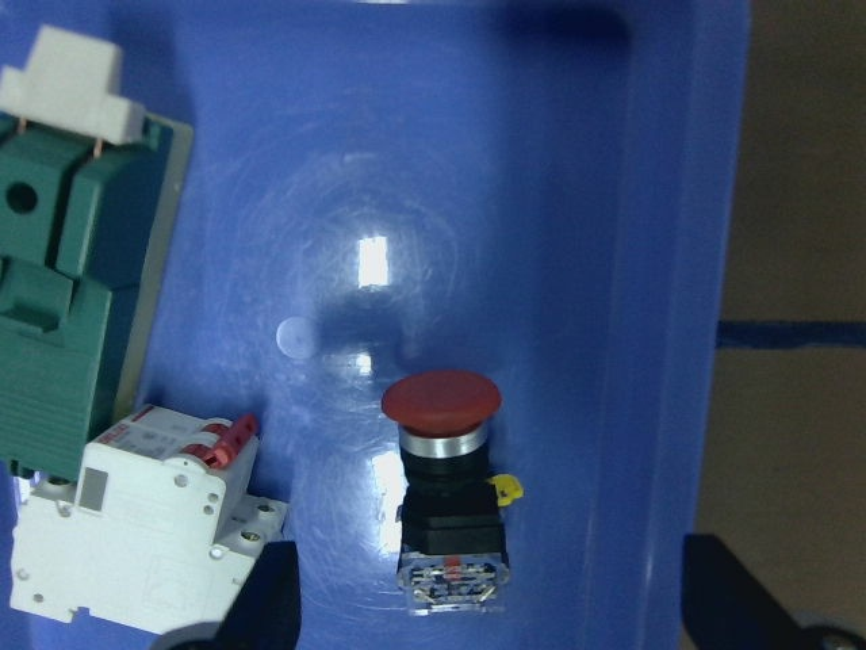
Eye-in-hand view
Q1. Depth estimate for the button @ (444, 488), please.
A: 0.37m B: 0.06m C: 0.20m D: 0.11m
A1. C: 0.20m

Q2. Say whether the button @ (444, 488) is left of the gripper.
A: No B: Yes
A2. B: Yes

